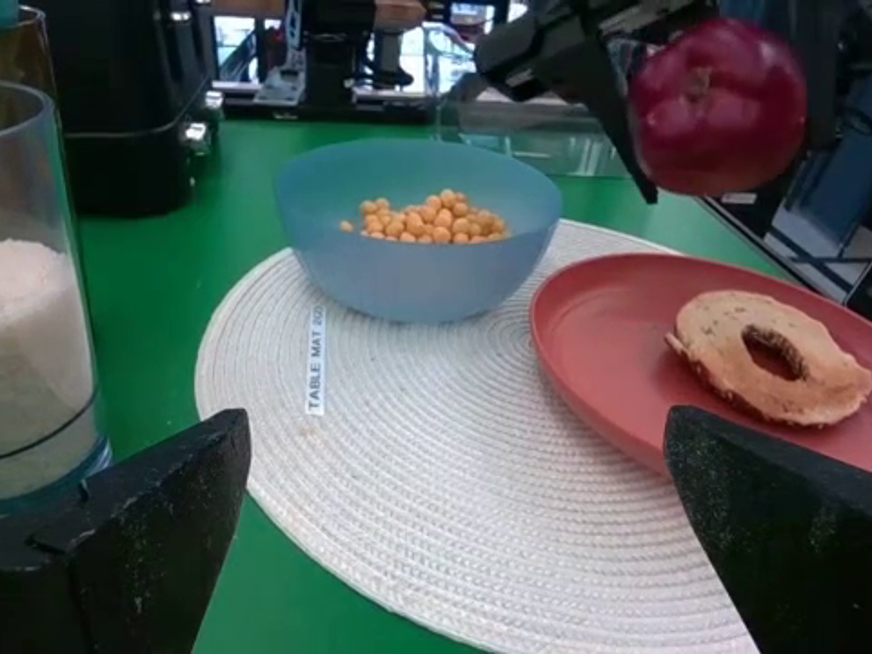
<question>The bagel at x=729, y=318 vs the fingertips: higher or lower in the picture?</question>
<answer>higher</answer>
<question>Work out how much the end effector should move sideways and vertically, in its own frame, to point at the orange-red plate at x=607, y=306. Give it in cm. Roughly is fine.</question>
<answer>right by 11 / down by 5</answer>
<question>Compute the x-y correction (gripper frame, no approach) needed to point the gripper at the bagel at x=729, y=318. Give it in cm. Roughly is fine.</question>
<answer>right by 17 / down by 5</answer>
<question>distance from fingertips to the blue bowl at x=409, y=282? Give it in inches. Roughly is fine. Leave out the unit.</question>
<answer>8</answer>
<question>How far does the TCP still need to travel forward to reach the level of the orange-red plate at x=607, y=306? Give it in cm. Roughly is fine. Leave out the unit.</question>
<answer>25</answer>
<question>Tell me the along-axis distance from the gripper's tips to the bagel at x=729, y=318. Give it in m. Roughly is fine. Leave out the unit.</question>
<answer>0.21</answer>
